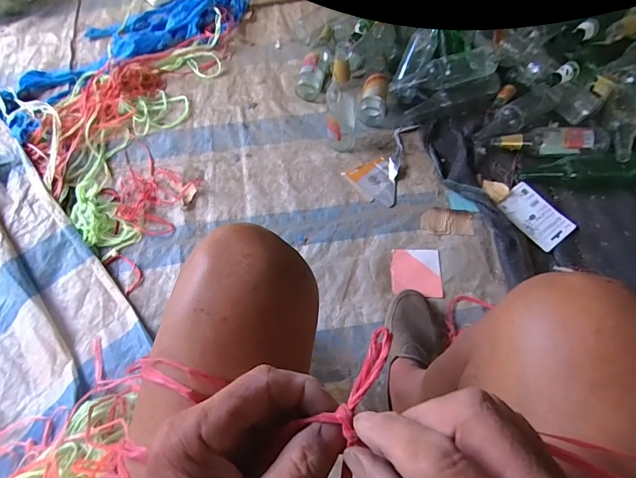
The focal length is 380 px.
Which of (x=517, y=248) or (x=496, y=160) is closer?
(x=517, y=248)

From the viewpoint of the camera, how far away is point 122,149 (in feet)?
3.347

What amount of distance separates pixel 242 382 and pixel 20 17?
5.834ft

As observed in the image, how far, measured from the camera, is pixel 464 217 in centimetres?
90.1

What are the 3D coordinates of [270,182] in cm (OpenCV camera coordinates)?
(-11.9, -14.2, 95.5)

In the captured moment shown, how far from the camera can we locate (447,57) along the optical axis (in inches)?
41.98

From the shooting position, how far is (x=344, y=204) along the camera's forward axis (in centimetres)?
91.9

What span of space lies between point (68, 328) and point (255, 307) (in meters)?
0.735

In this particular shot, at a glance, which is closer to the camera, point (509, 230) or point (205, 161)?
point (509, 230)

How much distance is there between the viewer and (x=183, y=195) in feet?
3.018

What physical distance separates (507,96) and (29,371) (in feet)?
4.282

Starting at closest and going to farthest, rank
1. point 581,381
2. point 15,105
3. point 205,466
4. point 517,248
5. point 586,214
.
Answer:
point 205,466
point 581,381
point 517,248
point 586,214
point 15,105

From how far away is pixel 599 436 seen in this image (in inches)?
8.73

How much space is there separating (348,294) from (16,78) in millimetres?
1229

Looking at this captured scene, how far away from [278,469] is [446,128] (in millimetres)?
1017

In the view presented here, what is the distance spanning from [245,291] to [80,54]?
4.426 feet

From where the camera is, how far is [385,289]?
32.09 inches

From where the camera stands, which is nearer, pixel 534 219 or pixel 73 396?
pixel 73 396

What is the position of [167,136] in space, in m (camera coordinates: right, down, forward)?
(-0.413, -0.281, 1.039)

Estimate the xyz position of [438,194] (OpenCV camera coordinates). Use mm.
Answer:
(295, -110, 929)

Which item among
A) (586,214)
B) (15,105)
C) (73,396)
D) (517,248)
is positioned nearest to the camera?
(73,396)

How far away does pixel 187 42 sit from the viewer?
1.216 metres

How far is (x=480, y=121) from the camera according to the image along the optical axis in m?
1.060
